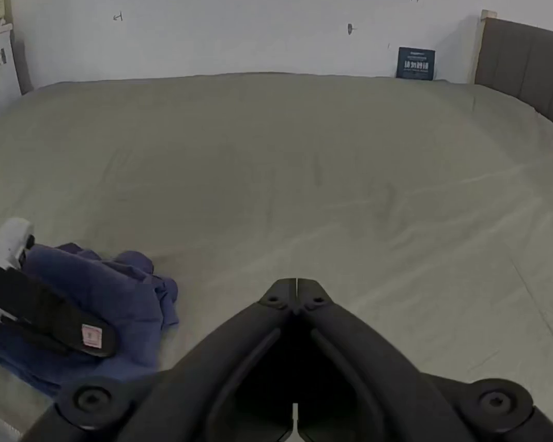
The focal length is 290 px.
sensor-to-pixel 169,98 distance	77.1 cm
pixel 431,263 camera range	32.7 cm
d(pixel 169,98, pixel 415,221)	73.3 cm
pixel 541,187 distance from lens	40.1 cm
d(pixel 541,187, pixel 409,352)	43.3 cm
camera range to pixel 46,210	38.6 cm
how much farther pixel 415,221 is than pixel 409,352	12.8 cm
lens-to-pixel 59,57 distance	100.0 cm
